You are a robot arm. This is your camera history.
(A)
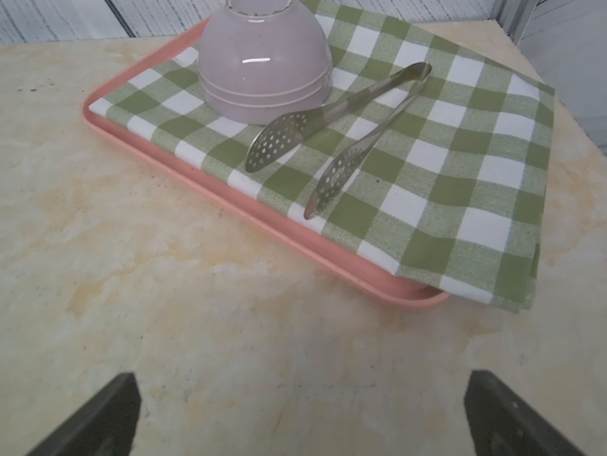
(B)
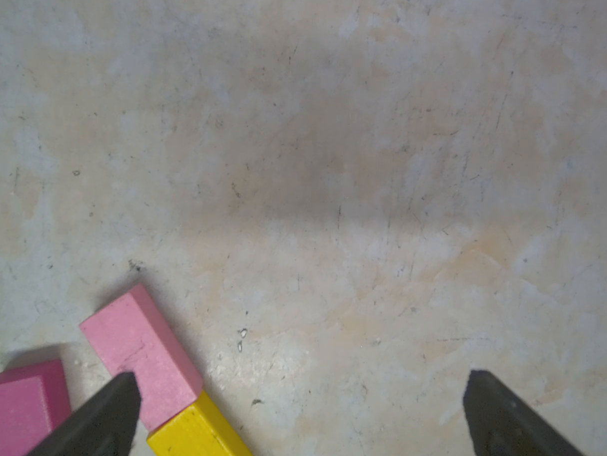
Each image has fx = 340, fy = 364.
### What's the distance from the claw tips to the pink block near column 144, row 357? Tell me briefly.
10.3 centimeters away.

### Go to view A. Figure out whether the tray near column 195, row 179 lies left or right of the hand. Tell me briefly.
The answer is left.

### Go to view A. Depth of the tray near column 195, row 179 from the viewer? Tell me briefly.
Around 22.7 centimeters.

